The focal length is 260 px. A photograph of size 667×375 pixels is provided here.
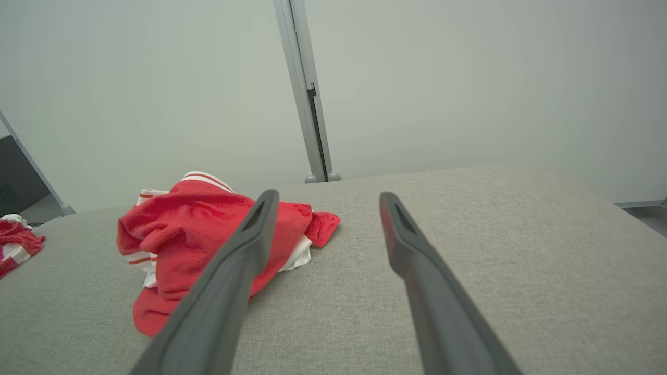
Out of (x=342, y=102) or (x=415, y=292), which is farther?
(x=342, y=102)

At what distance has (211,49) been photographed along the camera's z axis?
627 millimetres

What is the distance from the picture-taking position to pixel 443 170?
442mm

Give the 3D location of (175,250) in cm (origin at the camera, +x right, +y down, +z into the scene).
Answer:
(-12.1, 5.1, 19.6)

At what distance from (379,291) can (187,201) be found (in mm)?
189

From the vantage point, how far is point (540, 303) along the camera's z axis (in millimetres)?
204

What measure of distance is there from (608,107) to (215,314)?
0.922 metres

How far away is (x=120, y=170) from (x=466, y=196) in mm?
1008

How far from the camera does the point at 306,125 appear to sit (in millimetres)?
702

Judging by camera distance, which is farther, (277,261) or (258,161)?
(258,161)

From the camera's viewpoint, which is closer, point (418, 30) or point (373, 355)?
point (373, 355)

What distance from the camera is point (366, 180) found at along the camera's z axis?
0.448 metres

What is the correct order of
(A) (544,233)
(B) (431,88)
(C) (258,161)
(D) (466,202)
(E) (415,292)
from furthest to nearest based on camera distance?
(C) (258,161) > (B) (431,88) > (D) (466,202) > (A) (544,233) > (E) (415,292)

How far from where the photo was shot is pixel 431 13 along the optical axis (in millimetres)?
551

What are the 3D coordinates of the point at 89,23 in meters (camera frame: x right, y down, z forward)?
(-0.622, -0.414, 0.619)

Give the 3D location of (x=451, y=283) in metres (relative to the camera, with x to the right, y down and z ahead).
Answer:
(0.032, 0.026, 0.067)

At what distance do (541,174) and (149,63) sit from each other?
90.2 cm

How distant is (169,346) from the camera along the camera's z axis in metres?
0.052

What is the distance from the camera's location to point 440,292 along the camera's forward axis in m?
0.065

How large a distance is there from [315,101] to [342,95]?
0.235ft

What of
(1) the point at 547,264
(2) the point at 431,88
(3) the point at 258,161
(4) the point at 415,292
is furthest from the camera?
(3) the point at 258,161

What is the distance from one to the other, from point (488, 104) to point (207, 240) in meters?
0.696

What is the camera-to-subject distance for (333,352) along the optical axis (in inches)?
7.70
